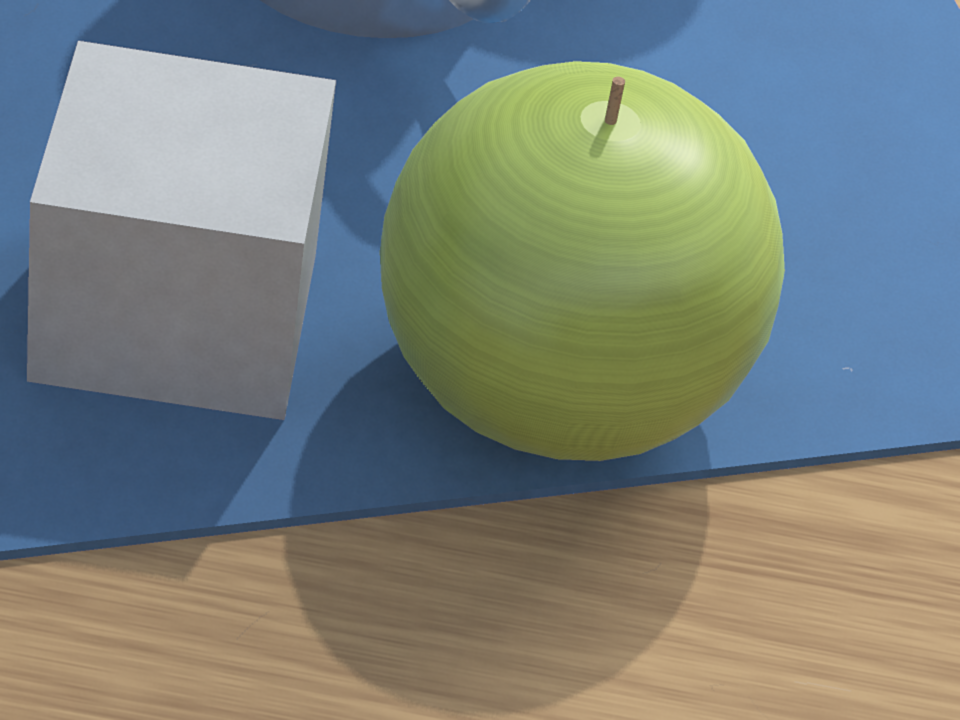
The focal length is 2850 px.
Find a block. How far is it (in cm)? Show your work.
Location: (176, 229)
Edge pixels: (147, 399), (198, 59)
Size in the image = √((198 - 147)² + (399 - 59)²) = 344 px
Actual size ≈ 7.1 cm
Depth = focal length · actual size / size in the image = 2850 · 7.1 / 344 = 58.8 cm
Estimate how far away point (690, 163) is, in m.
0.552
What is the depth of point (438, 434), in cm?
59.4
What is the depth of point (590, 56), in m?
0.688
